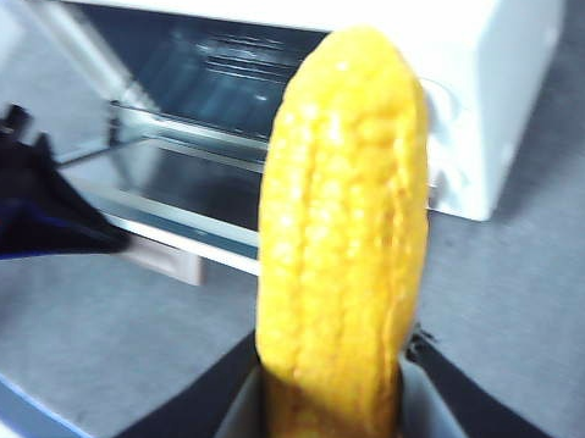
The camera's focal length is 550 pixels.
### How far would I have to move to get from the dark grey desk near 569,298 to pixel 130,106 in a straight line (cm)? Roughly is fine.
~42 centimetres

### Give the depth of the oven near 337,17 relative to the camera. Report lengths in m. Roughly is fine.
~0.31 metres

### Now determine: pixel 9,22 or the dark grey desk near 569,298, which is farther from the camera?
pixel 9,22

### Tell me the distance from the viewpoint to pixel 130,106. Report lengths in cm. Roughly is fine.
~54 centimetres

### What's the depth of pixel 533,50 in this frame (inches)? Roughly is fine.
~15 inches

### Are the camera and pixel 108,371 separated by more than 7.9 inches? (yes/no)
yes

